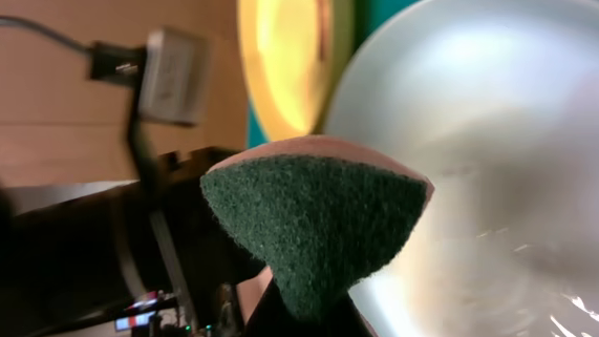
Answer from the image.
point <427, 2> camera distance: 12.0 centimeters
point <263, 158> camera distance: 7.9 centimeters
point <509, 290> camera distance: 12.0 centimeters
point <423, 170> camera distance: 15.4 centimeters
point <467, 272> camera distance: 13.6 centimeters
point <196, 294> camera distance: 15.8 centimeters
